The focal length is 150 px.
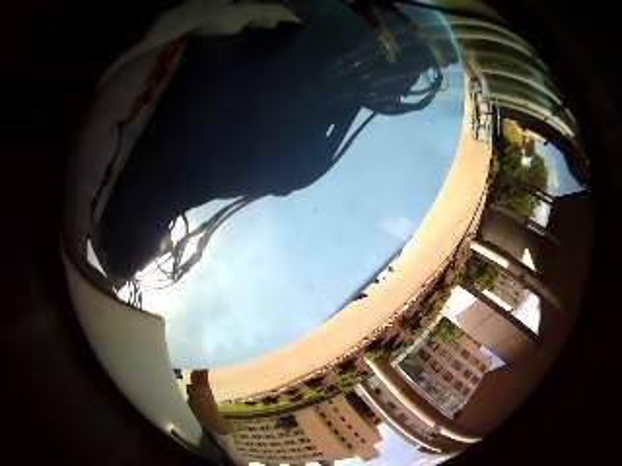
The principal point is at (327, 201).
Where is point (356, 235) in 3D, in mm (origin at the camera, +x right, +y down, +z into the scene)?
(22, 15, 101)

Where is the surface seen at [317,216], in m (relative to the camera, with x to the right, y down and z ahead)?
(-0.004, 0.001, 0.080)

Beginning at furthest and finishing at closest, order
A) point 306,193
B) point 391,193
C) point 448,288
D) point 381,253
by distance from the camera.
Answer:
1. point 448,288
2. point 381,253
3. point 391,193
4. point 306,193

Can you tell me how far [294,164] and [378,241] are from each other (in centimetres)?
9.1

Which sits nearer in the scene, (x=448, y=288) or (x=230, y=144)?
(x=230, y=144)

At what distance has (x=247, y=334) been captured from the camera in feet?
0.296

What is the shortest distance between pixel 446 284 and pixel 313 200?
18.380 feet

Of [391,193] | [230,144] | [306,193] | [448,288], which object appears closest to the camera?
[230,144]

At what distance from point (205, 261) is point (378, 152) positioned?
113 millimetres

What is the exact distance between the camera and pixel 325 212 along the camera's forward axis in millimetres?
81

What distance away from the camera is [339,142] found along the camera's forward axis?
70mm

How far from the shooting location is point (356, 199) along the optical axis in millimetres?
88

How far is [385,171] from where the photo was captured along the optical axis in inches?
3.60

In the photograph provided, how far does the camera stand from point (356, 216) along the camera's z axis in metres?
0.094

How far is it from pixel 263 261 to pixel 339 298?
0.282ft

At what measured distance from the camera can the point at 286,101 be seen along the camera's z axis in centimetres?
5.2

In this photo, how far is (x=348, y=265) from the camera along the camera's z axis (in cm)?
11.0

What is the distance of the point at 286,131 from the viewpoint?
0.057m

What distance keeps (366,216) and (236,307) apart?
0.351 feet

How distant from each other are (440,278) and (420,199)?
551.8 centimetres

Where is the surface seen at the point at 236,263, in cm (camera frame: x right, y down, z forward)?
(-4.6, 2.5, 6.6)

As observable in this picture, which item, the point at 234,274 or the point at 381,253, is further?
the point at 381,253
